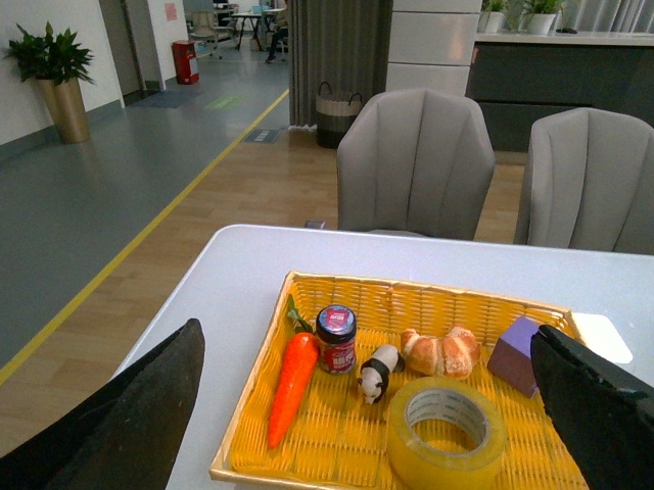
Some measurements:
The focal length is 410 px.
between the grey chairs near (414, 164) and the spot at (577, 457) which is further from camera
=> the grey chairs near (414, 164)
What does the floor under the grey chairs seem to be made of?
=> Wood or wood-look planks
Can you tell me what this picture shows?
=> A yellow tray on a white table holds a carrot, a jar, a small black and white animal toy, a croissant, a roll of tape and a purple block, with grey chairs and an office space behind and dark gripper fingers at the sides.
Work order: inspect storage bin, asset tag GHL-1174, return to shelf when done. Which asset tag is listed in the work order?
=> The asset tag listed is GHL-1174.
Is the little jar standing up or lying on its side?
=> Standing upright
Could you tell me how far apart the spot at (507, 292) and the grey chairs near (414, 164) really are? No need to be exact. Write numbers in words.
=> four hundred seventy-eight millimetres
